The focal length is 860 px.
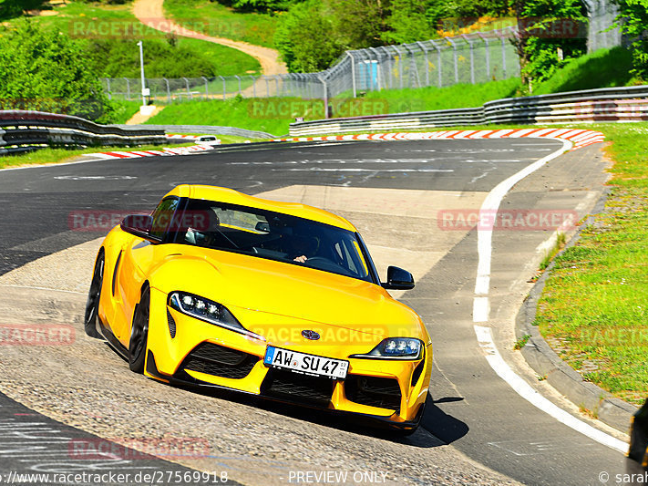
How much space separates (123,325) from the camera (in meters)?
6.26

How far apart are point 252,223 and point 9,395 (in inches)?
115

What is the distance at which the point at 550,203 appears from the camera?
1571 centimetres

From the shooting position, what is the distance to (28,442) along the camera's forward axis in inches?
165

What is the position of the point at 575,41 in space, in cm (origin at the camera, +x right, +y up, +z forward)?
(1340, 1073, 4563)

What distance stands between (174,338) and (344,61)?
197ft

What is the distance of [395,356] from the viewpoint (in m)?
5.65

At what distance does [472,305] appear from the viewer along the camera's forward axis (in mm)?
10612

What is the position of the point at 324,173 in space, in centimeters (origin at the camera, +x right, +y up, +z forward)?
(0, 168, 2092)

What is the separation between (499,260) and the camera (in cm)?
1272

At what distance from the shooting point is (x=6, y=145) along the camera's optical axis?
24353mm

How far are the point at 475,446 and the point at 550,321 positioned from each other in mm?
3605

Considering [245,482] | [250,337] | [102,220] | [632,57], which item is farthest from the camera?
[632,57]

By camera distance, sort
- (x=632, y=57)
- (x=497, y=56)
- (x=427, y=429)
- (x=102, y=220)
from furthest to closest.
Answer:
(x=497, y=56), (x=632, y=57), (x=102, y=220), (x=427, y=429)

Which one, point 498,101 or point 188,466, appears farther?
point 498,101

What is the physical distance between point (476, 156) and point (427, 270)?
39.0 ft

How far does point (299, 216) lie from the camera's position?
7.14m

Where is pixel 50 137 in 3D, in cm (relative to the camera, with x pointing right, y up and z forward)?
(-861, 333, 2724)

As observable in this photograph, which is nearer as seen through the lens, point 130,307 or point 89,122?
point 130,307

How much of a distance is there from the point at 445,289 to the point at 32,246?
17.5ft

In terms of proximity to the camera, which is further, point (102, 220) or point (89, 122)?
point (89, 122)

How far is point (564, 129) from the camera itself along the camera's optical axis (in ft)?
98.0

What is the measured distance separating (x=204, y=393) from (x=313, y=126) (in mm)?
50401
